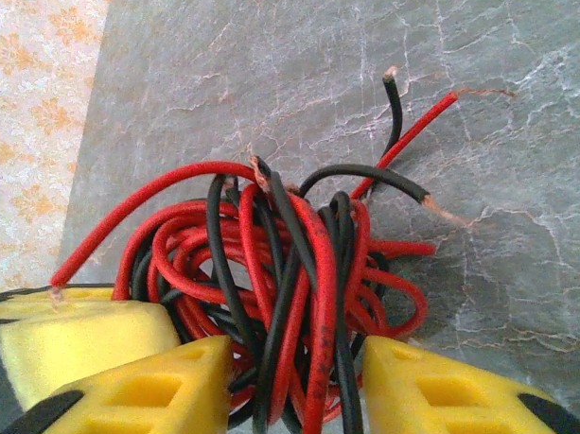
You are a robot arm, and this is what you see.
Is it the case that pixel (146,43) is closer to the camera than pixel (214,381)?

No

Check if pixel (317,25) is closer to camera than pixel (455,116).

No

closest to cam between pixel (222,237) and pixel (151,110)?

Pixel (222,237)

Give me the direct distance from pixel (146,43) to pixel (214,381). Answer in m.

0.401 m

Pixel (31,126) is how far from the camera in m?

0.568 m

